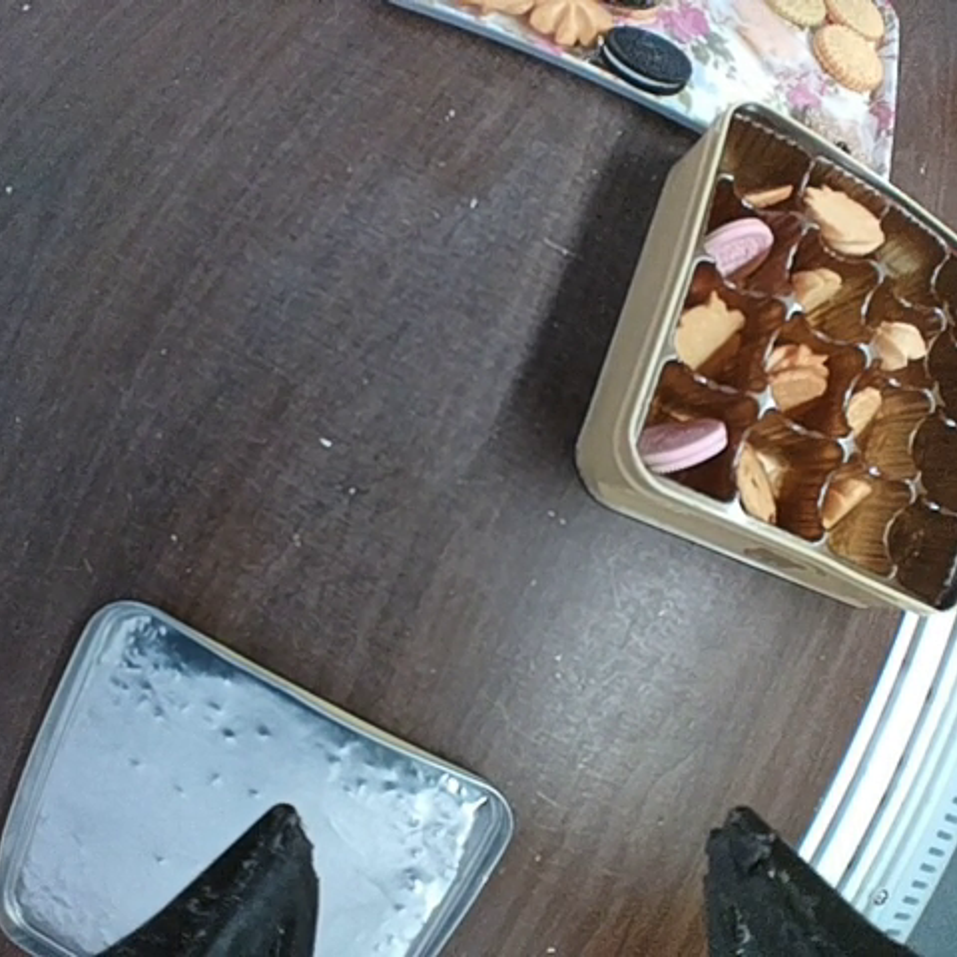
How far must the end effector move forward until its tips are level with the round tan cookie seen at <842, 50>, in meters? Around 0.326 m.
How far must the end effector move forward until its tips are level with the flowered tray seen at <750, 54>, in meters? Around 0.317 m.
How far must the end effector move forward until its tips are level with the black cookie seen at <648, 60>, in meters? Around 0.267 m.
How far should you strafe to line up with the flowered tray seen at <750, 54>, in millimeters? Right by 134 mm.
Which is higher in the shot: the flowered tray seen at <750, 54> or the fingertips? The flowered tray seen at <750, 54>.
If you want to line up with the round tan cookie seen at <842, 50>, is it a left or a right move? Right.
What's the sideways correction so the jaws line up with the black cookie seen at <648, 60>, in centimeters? Right by 6.5 cm.
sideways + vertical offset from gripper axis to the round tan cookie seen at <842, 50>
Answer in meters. Right by 0.198 m, up by 0.205 m.
